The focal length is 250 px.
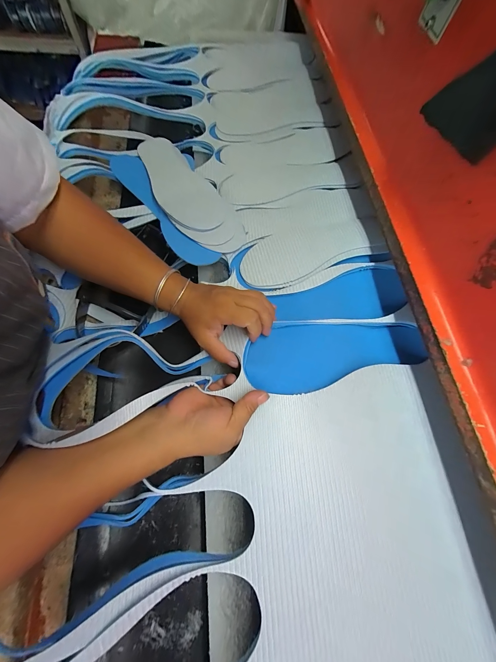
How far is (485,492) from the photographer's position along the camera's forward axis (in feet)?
0.831

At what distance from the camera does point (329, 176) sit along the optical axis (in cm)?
48.1

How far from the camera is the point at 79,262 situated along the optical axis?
304mm

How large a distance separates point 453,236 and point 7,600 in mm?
602

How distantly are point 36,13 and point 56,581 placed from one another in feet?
6.064

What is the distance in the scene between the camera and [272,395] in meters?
0.300

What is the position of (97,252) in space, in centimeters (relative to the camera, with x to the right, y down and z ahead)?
(-18.2, -9.5, 30.4)

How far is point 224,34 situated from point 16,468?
997 mm

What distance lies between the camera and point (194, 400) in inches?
11.26

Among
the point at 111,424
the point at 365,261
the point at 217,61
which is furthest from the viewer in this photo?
the point at 217,61

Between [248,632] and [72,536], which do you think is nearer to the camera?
[248,632]

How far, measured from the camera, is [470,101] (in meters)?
0.262

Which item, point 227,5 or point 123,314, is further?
point 227,5

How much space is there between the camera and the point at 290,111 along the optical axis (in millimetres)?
555

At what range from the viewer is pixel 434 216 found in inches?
12.30

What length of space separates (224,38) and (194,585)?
43.35 inches

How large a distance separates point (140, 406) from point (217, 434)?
8.4cm

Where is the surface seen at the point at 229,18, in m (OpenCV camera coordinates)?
(-0.049, -0.842, 0.678)

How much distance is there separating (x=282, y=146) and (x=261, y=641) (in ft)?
2.415

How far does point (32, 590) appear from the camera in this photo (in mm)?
260

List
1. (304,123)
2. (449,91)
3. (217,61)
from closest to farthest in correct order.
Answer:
1. (449,91)
2. (304,123)
3. (217,61)

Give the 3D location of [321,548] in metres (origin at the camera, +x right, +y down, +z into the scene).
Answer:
(0.082, 0.241, 0.279)
